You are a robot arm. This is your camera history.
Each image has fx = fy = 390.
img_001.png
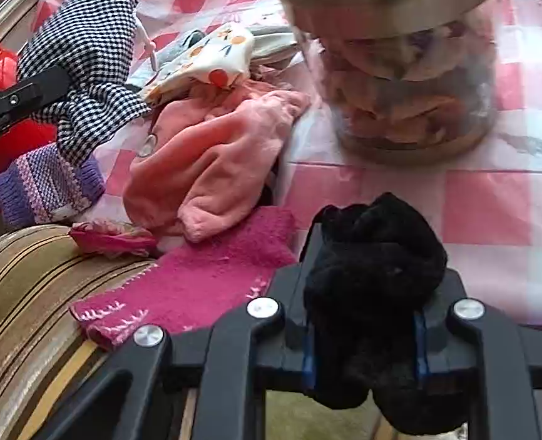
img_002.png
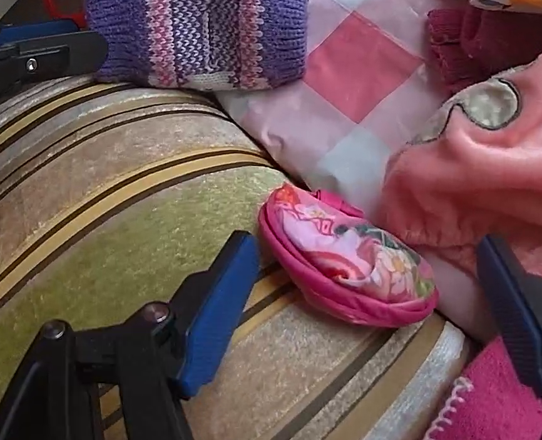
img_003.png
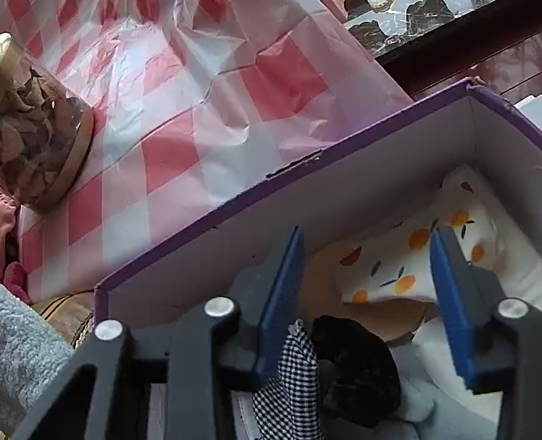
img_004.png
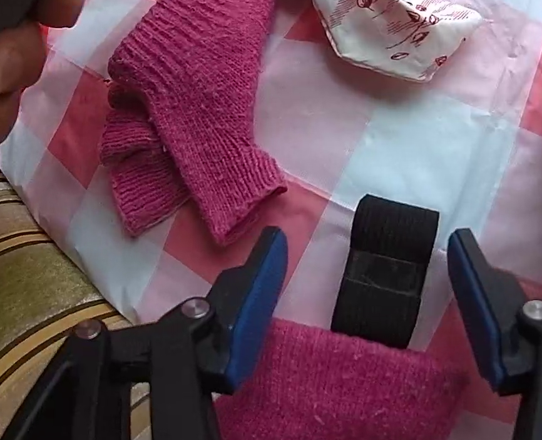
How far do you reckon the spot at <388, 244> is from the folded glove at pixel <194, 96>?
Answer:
95 mm
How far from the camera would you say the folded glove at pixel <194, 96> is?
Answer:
150 mm
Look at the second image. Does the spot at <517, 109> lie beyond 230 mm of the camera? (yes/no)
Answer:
no
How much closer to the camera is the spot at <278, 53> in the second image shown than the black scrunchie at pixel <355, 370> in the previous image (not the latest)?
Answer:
34 mm
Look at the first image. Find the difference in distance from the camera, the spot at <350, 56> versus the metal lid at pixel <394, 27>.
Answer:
49 mm
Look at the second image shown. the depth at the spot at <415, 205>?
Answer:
145 mm
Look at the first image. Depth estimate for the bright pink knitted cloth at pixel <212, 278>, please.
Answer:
224 mm
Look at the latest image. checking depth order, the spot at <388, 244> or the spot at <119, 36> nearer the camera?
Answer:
the spot at <388, 244>
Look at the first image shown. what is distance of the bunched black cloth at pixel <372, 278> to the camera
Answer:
86 mm
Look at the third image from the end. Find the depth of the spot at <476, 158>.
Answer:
122 mm
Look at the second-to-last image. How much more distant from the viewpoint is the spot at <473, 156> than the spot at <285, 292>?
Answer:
137 mm
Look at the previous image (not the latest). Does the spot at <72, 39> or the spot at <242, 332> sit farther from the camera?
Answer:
the spot at <72, 39>
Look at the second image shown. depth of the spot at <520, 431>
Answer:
103 mm
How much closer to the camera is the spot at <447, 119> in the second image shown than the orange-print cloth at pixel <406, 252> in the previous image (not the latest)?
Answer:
108 mm
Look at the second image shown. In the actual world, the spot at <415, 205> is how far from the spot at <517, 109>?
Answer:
56 mm
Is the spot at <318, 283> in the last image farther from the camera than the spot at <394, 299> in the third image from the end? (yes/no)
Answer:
yes
